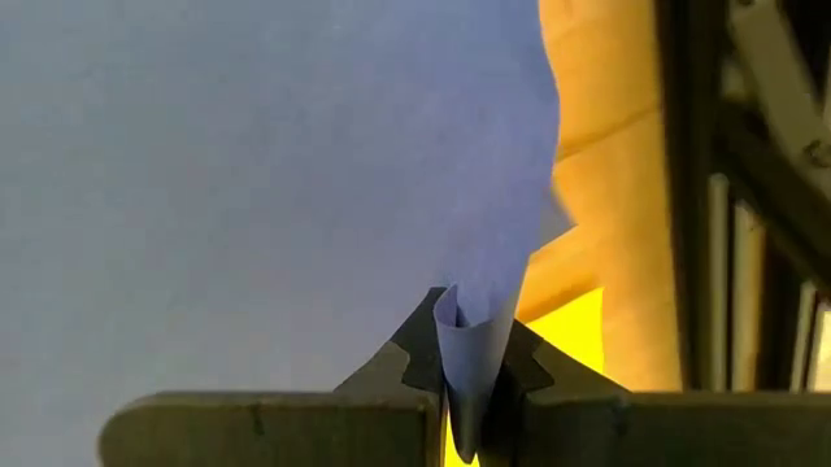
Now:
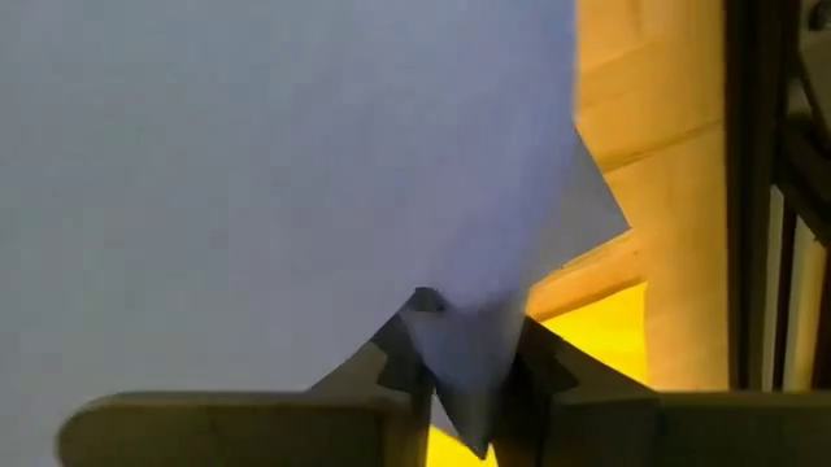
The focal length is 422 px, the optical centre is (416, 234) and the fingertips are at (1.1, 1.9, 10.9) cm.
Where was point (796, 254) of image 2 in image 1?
[737, 248]
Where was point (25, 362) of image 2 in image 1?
out of view
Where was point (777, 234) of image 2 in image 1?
[718, 225]
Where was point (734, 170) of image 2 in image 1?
[672, 160]
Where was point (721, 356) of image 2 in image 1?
[673, 356]
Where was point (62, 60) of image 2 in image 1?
out of view
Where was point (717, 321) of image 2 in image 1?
[667, 320]
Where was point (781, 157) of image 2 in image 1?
[720, 147]
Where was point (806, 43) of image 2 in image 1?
[737, 18]
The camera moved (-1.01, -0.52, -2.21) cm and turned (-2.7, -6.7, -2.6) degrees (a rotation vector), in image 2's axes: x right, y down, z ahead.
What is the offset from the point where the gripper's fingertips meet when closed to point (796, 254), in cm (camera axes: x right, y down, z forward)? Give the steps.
In image 1: (737, 248)
Lens distortion: small
With the camera's turn undone = (737, 248) rotated by (2.7, 6.7, 2.6) degrees = (822, 246)
Parallax in x = 822 − 796 = 26 px
Pixels from centre = 822 − 416 = 406 px
Depth = (focal length × move right − pixels from centre × move ahead) / parallax = (422 × (-1.01) − 406 × (-2.21)) / 26 = (-426.22 − (-897.26)) / 26 = 471.04 / 26 = 18.1 cm
Right of the camera ≈ 16.5 cm
Down from the camera ≈ 0.9 cm
From the fingertips = (right, down, depth) − fingertips = (16.5, 0.9, 18.1) − (1.1, 1.9, 10.9) = (15.4, -1.0, 7.2) cm
Between the fingers? no
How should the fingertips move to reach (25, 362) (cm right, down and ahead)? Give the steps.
In image 1: out of view, so can't triangulate
Depth by eye ≈ 16.9 cm
Right of the camera ≈ -15.8 cm
Down from the camera ≈ 5.2 cm
From the fingertips = (right, down, depth) − fingertips = (-15.8, 5.2, 16.9) − (1.1, 1.9, 10.9) = (-16.9, 3.3, 6.0) cm
Between the fingers? no
